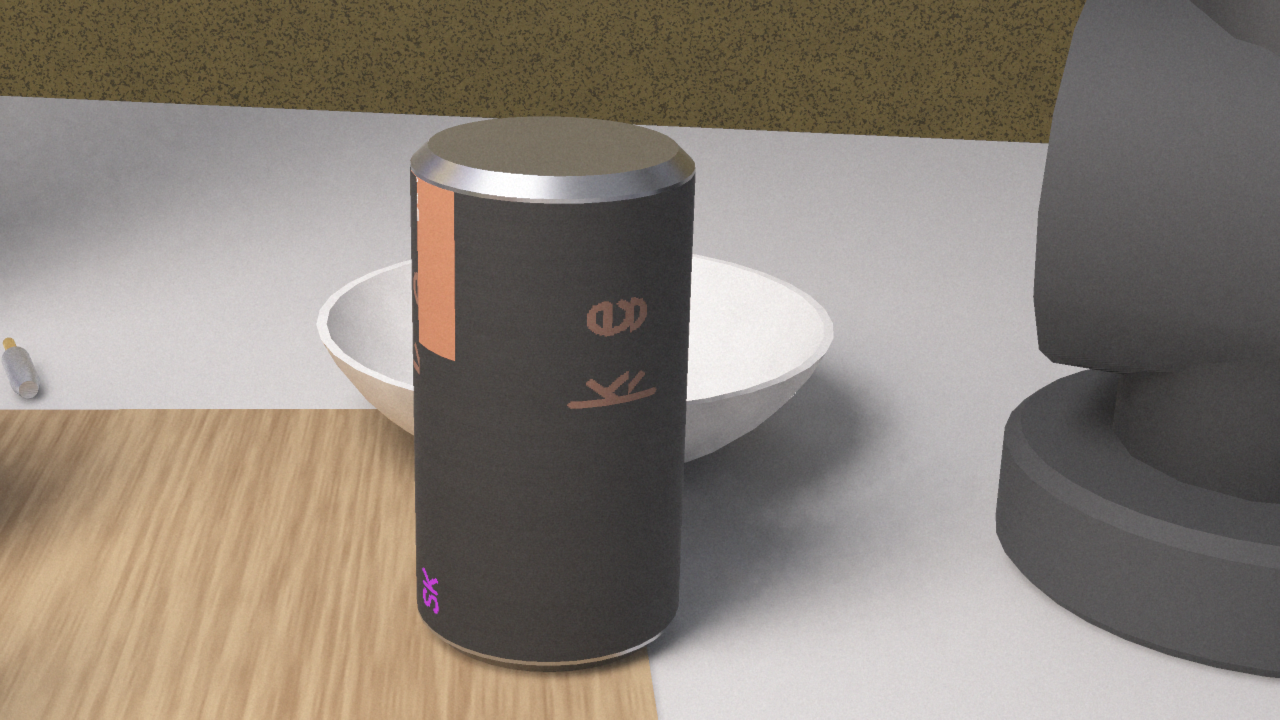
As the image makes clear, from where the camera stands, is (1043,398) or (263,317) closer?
(1043,398)

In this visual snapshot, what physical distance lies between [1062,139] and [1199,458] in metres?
0.091

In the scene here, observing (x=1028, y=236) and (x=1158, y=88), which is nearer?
(x=1158, y=88)

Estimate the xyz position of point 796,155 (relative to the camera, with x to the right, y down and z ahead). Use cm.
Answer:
(7.9, -10.4, 93.6)

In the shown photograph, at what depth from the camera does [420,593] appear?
454 mm

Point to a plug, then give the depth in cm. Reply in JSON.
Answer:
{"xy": [20, 369], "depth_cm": 59.7}

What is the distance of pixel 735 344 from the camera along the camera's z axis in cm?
60.7

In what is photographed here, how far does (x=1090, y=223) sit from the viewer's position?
44.6 centimetres

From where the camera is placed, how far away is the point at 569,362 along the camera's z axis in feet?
1.346

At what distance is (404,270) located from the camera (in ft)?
2.006

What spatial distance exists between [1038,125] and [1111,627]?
2.731 m

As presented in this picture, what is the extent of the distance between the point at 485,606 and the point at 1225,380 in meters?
0.191

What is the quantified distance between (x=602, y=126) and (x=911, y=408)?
207 millimetres

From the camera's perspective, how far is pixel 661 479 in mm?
435

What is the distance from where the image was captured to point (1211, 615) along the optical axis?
44.7 cm

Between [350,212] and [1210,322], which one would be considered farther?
[350,212]

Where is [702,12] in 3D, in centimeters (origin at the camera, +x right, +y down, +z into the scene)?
(10.3, -57.5, 305.0)

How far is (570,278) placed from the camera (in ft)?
1.324
